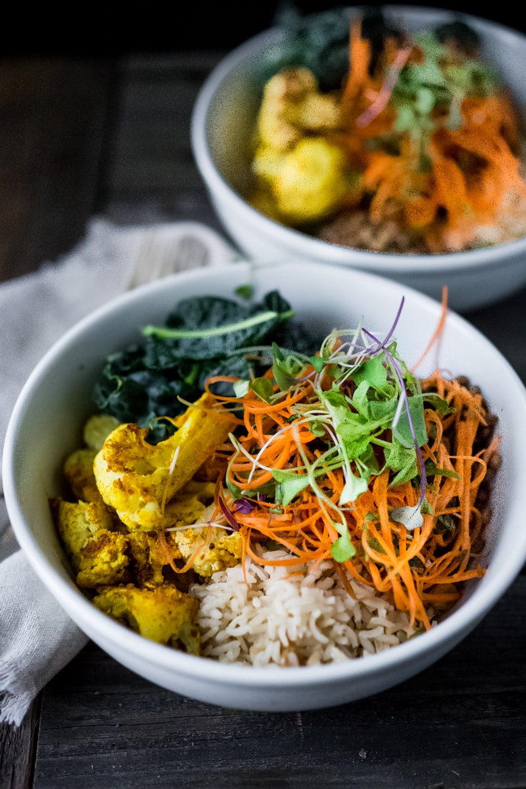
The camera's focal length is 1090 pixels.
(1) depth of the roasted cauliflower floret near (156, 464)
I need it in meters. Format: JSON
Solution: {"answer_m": 0.370}
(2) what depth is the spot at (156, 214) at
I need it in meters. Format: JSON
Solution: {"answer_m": 0.537}
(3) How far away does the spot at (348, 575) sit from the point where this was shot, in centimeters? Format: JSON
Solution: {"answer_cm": 35.7}
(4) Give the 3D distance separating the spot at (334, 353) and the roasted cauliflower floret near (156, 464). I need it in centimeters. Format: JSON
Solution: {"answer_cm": 7.5}
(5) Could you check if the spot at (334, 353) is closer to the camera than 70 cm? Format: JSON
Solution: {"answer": true}
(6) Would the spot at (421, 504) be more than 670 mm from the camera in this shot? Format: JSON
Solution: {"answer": false}
